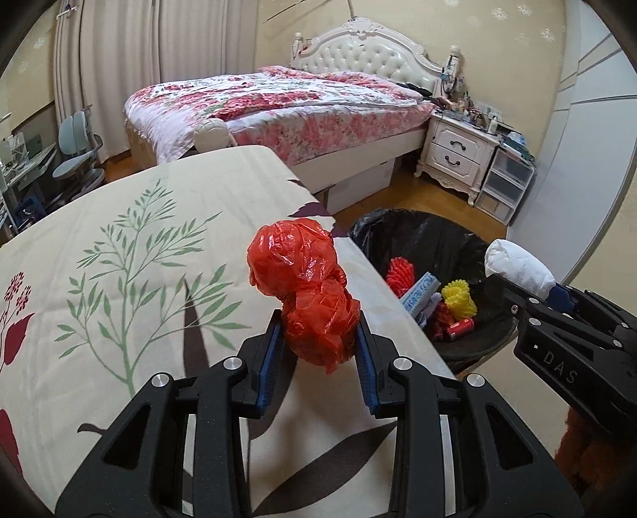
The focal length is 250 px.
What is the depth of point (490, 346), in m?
0.22
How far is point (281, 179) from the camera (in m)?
0.30
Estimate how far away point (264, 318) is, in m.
0.16
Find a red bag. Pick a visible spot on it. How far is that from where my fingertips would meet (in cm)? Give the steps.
Where the fingertips would meet: at (318, 321), depth ≈ 13.1 cm
Red bag: at (303, 287), depth ≈ 9.9 cm
Forward = object depth − fingertip depth = 9.9 − 13.1 = -3.2 cm
Right of the fingertips ≈ -0.6 cm
Down from the fingertips ≈ -2.3 cm
Total distance = √(forward² + right² + down²) = √((-3.2)² + (-0.6)² + (-2.3)²) = 4.0 cm
